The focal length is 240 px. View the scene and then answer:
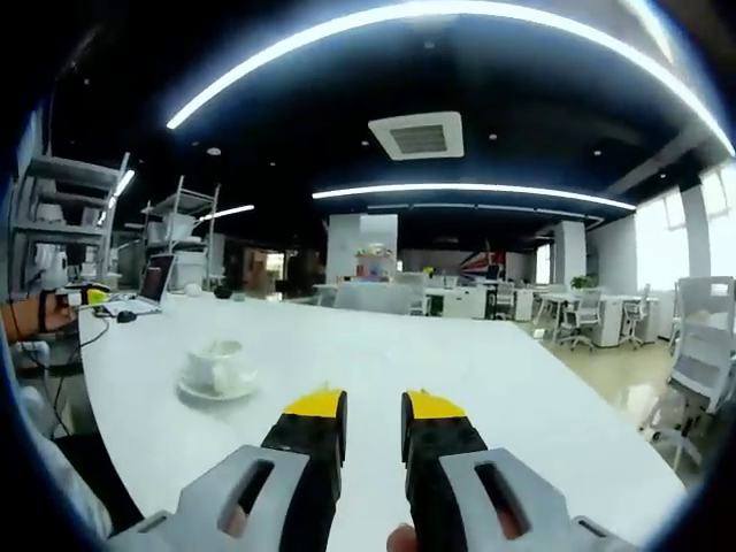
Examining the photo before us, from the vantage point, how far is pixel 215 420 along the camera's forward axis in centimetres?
22.4

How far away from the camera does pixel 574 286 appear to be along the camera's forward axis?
329.4 centimetres

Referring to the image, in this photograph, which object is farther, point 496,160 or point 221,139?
point 496,160

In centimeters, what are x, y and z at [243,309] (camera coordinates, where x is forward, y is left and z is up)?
(101.8, 60.9, -15.2)

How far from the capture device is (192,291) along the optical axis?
130.3cm

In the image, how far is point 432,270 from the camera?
506.2 centimetres

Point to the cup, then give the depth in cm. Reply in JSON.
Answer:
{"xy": [216, 365], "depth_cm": 26.3}

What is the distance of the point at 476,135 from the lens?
2.28 meters

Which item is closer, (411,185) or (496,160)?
(496,160)

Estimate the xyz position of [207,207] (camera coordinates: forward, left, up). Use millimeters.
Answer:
(2621, 2229, 943)

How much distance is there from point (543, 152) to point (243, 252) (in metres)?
6.05

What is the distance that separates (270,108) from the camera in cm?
194.3

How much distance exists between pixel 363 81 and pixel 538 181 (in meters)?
3.09

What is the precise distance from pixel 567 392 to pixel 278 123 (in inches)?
122.91

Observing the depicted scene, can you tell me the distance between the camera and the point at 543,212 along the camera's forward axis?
4337mm

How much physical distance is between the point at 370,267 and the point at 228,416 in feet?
13.60

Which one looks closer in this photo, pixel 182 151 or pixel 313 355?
pixel 313 355

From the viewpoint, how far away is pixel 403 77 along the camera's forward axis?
1572mm
